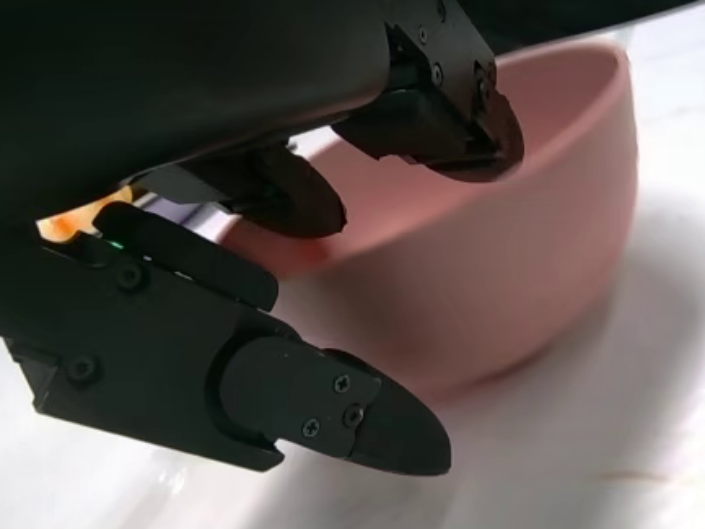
Which is nearer in depth, the spot at (x=209, y=370) or the spot at (x=7, y=171)?
Options: the spot at (x=7, y=171) | the spot at (x=209, y=370)
the spot at (x=7, y=171)
depth of the spot at (x=544, y=524)
Options: 0.063 m | 0.126 m
0.126 m
I need to know: is the spot at (x=639, y=528) over 0.05 m from the camera?
Options: Yes | No
Yes
